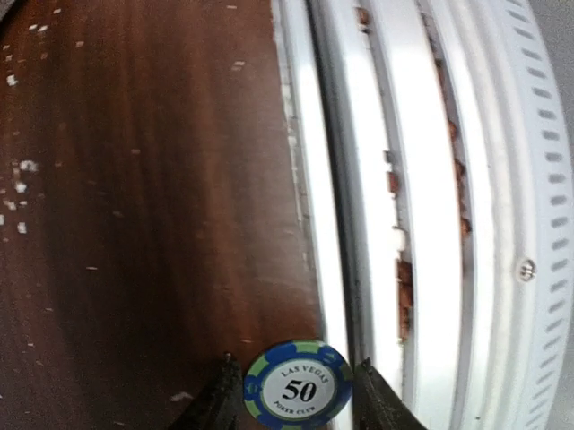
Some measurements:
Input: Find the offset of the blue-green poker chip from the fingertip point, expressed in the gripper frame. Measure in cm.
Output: Left by 0.0cm / down by 0.0cm / back by 0.3cm.
